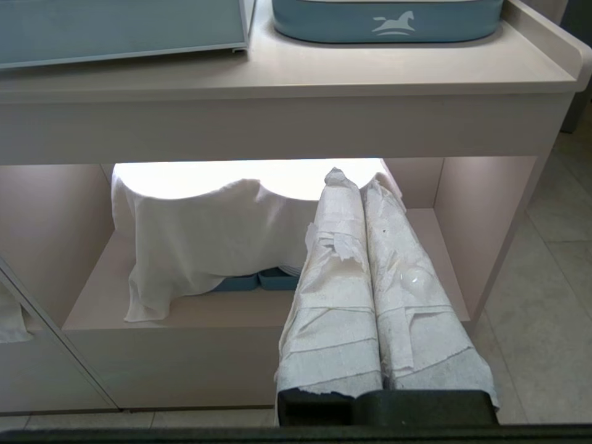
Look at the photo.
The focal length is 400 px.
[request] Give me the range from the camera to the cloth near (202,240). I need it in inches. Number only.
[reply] 30.9
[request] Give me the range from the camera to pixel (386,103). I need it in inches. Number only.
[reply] 18.8
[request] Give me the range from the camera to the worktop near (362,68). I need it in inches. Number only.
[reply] 19.4
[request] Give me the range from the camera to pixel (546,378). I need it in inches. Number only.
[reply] 43.0
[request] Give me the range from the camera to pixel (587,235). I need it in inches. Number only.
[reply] 57.2
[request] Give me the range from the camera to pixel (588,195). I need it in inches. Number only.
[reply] 63.2
